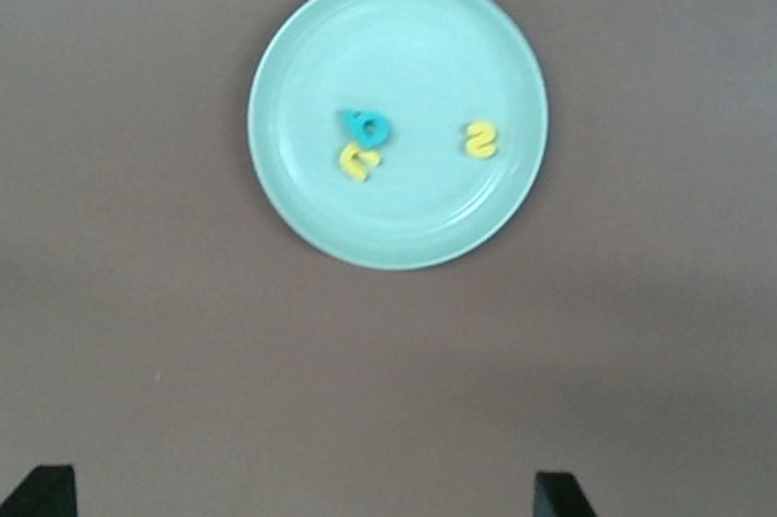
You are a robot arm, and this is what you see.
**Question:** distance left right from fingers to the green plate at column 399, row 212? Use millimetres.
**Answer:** Right: 40 mm.

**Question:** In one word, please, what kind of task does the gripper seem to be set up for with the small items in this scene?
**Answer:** Picking

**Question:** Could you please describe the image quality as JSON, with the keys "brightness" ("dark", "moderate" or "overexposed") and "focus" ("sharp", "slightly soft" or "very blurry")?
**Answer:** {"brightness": "moderate", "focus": "slightly soft"}

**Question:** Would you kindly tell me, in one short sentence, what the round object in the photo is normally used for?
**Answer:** It is a plate, normally used for serving or holding food.

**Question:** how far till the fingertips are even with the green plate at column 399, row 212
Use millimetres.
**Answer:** About 390 mm.

